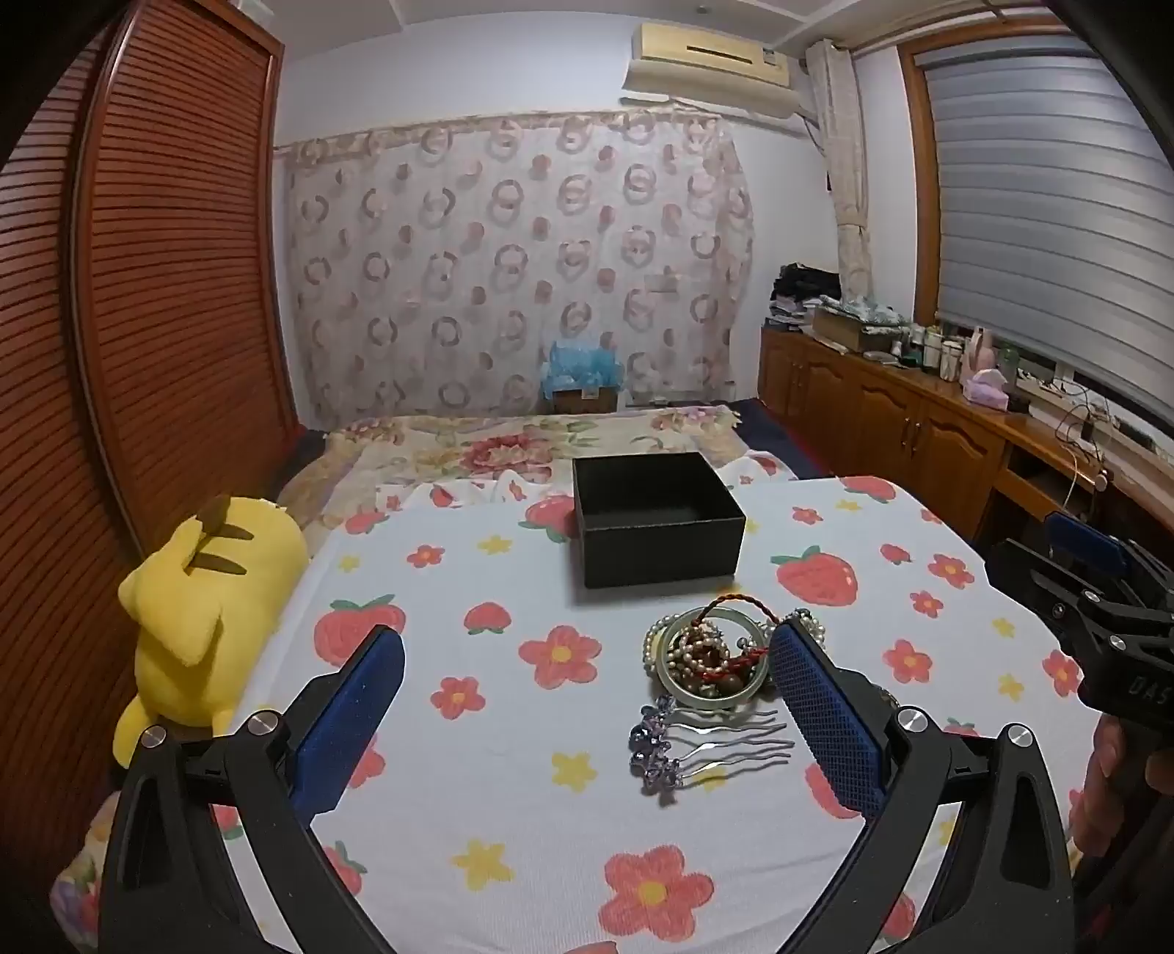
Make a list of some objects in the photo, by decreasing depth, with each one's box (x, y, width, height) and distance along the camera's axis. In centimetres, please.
- blue plastic bag: [542, 343, 80, 57]; 214.3 cm
- cardboard box: [550, 387, 69, 28]; 205.4 cm
- wooden cabinet: [798, 344, 63, 129]; 172.8 cm
- cardboard box: [812, 307, 81, 46]; 156.2 cm
- wooden cabinet: [842, 376, 77, 110]; 145.8 cm
- floral bed: [279, 407, 468, 146]; 127.5 cm
- wooden cabinet: [907, 401, 98, 136]; 108.4 cm
- black box: [573, 453, 172, 136]; 44.6 cm

